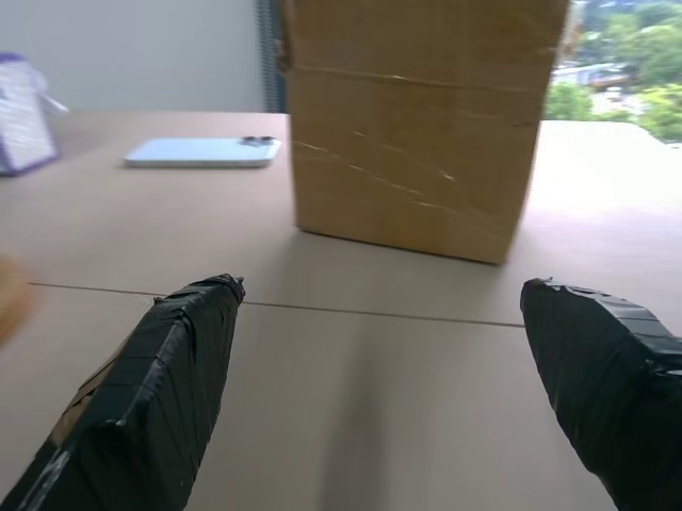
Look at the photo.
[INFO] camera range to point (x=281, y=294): 231 mm
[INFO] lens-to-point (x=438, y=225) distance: 256 mm
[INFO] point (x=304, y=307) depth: 222 mm
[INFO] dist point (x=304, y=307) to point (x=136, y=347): 160 mm
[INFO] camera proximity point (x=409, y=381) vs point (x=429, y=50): point (x=409, y=381)
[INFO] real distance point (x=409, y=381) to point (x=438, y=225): 112 mm
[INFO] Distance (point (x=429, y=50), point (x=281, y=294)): 147 mm
